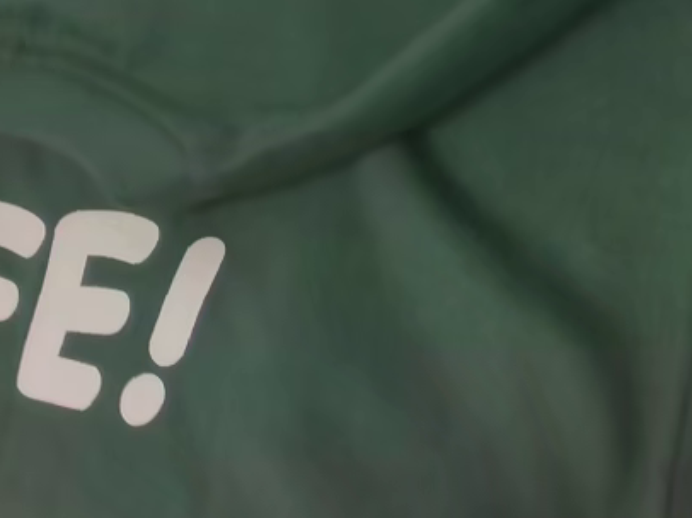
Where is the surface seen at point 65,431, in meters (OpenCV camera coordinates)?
(-0.074, 0.045, 0.272)

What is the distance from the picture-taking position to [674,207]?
21.8 cm

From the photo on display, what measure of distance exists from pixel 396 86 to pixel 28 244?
0.387 feet

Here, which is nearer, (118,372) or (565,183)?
(565,183)

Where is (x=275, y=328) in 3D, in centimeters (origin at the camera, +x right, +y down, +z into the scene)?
(-1.7, 1.7, 25.2)

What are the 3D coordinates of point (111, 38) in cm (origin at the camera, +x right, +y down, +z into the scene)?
(-6.8, -6.4, 29.7)

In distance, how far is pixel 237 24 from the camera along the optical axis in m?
0.278

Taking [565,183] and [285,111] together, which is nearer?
[565,183]

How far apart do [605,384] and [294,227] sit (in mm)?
84

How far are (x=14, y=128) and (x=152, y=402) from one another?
10.1 cm

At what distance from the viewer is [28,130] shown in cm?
30.3

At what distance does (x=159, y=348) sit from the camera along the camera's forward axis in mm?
265

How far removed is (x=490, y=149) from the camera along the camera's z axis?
0.776 ft

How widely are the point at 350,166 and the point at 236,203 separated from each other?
3.3cm

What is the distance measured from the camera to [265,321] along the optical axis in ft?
0.832

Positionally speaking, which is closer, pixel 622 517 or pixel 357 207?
pixel 622 517

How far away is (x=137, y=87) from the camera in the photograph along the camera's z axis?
0.289 meters

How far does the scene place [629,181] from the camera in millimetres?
222

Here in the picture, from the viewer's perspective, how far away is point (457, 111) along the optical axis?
0.799 ft

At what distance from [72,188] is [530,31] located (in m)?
0.135
